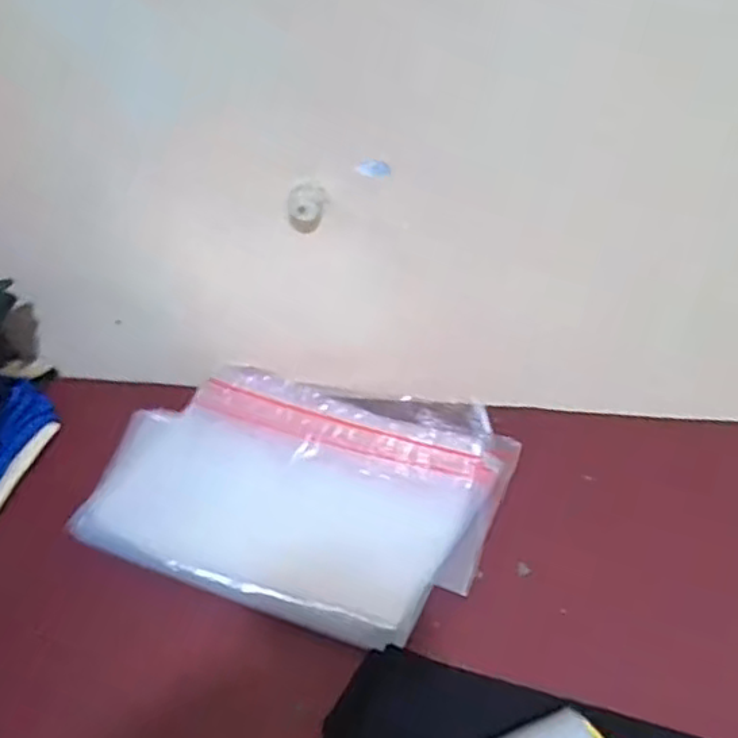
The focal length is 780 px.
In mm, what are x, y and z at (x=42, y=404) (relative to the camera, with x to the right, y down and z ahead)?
(-333, 37, 798)

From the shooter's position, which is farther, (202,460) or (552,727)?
(202,460)

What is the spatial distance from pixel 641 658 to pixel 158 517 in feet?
1.34

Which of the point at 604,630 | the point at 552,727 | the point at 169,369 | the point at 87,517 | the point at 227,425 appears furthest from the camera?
the point at 169,369

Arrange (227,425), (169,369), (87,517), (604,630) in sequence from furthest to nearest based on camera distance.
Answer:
(169,369) > (227,425) > (87,517) > (604,630)

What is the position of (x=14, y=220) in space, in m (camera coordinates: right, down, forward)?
(-0.346, -0.144, 0.761)

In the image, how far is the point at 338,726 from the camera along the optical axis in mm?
551

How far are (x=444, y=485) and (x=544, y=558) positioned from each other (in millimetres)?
106

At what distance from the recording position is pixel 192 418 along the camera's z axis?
770mm

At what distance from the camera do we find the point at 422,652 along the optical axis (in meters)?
0.59

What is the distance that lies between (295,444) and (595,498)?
28.3 centimetres

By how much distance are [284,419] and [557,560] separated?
28.5 cm

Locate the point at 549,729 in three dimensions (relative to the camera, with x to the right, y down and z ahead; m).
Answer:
(0.116, 0.232, 0.504)

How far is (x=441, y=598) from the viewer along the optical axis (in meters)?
0.62

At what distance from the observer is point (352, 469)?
72.3 centimetres

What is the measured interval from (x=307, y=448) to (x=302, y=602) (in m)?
0.17

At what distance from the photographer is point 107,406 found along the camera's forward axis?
0.85 metres

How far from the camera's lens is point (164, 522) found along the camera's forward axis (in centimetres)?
67.8

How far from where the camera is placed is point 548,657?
0.58 m

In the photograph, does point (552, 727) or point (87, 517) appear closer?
point (552, 727)

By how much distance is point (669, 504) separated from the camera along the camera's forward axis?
713 mm

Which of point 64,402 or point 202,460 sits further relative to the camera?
point 64,402

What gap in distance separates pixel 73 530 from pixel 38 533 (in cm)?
3.3
